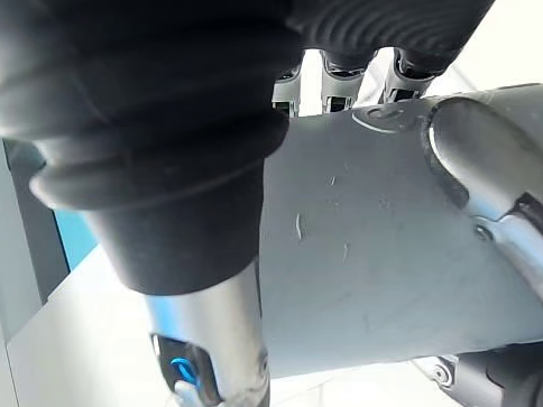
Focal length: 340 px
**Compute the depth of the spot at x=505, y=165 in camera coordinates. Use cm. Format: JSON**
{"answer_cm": 6.4}

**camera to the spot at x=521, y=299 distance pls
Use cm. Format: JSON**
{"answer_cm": 9.8}

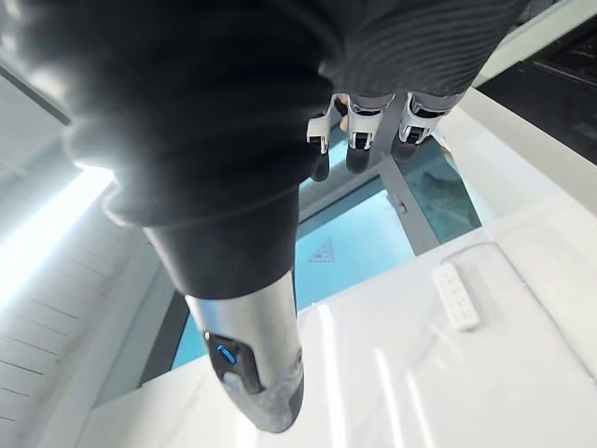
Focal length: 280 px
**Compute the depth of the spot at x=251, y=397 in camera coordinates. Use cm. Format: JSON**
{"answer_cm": 7.2}

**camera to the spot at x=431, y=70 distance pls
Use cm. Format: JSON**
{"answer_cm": 7.9}

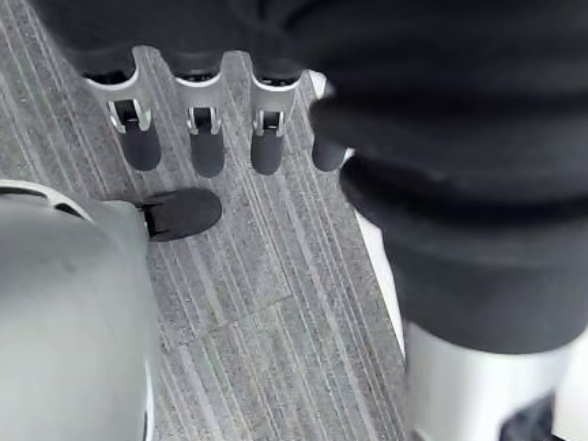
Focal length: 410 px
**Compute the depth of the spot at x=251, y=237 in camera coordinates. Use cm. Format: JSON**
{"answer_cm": 60.9}

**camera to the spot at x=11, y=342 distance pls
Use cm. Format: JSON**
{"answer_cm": 10.0}

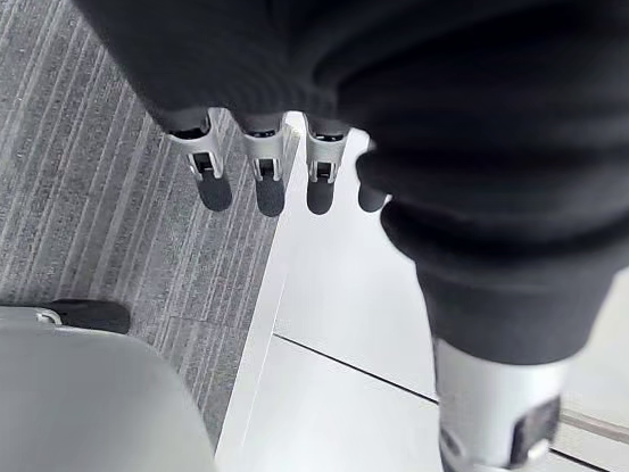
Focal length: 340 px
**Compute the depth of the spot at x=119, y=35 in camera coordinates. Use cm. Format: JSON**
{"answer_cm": 6.7}

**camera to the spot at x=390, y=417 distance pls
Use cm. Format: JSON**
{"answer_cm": 38.6}

